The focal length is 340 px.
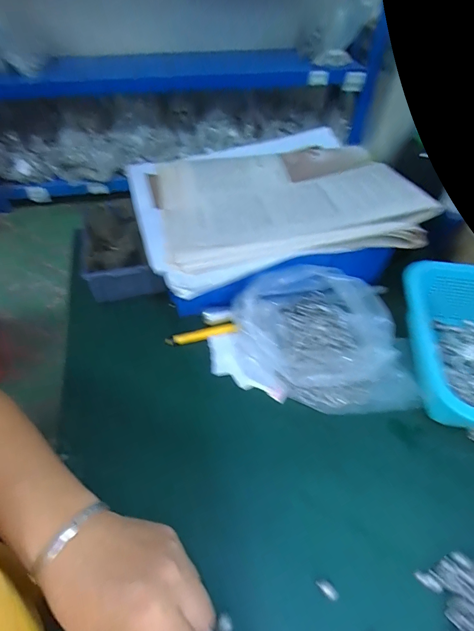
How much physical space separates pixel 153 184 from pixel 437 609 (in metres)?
0.501

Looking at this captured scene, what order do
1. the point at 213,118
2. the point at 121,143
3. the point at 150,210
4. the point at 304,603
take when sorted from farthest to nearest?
the point at 121,143 > the point at 213,118 > the point at 150,210 > the point at 304,603

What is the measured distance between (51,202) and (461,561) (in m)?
2.344

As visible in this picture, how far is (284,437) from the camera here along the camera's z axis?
34.5cm

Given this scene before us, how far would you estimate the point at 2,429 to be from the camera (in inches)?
9.97

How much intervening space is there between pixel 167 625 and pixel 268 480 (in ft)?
0.478

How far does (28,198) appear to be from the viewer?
2230mm

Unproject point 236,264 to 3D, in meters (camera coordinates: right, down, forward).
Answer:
(0.000, -0.049, 0.336)

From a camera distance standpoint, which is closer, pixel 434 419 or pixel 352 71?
pixel 434 419

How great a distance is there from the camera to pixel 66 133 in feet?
6.615

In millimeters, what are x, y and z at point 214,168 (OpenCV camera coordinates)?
(-28, -186, 437)

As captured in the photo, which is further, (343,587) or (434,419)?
(434,419)

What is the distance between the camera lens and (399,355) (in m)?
0.364

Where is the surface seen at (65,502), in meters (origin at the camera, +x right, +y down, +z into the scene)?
(-0.118, 0.129, 0.238)

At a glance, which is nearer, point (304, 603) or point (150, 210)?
point (304, 603)

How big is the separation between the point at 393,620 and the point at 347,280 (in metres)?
0.294

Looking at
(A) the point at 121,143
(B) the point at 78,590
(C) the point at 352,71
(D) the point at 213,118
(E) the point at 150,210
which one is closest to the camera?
(B) the point at 78,590

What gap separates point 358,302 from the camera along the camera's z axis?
0.402m

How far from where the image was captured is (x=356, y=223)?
1.133 ft

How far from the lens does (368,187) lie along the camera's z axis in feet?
1.284

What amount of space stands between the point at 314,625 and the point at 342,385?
0.193 metres

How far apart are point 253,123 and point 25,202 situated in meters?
1.542

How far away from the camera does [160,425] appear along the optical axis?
0.355 metres
